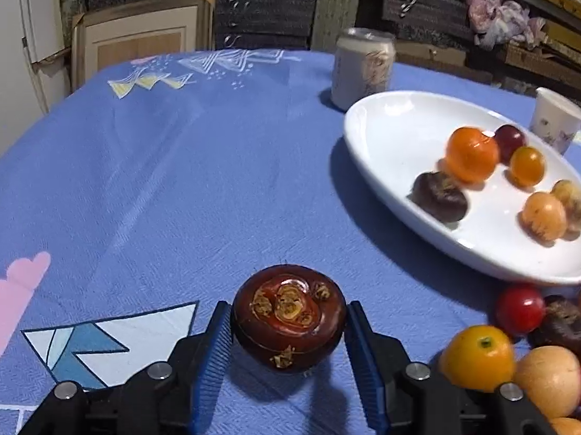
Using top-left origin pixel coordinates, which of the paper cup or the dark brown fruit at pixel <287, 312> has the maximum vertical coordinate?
the dark brown fruit
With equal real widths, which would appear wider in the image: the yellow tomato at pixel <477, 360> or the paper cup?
the yellow tomato
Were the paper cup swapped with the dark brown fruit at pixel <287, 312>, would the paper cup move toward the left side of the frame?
yes
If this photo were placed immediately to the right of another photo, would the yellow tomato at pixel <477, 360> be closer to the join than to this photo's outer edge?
no
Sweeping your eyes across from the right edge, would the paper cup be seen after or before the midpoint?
before
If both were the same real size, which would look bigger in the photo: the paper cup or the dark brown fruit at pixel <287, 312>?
the dark brown fruit
